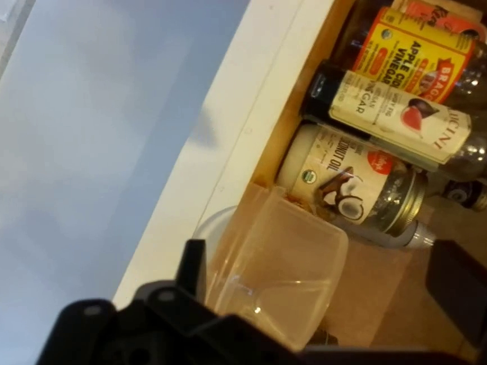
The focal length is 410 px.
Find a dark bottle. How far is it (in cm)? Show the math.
Position in the image: (440, 138)
Edges: (420, 166), (442, 106)
Apparent size = √((442 − 420)² + (166 − 106)²) = 64 px
Physical size ≈ 5.1 cm
Depth = focal length × physical size ÷ apparent size = 410 × 5.1 ÷ 64 = 32.7 cm
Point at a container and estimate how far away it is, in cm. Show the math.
Position in the image: (275, 269)
Edges: (222, 237), (333, 292)
Apparent size = √((333 − 222)² + (292 − 237)²) = 124 px
Physical size ≈ 7.7 cm
Depth = focal length × physical size ÷ apparent size = 410 × 7.7 ÷ 124 = 25.5 cm
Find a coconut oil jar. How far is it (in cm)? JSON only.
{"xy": [345, 179], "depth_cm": 38.7}
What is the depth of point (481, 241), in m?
0.494
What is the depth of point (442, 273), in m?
0.149
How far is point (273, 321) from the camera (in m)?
0.256
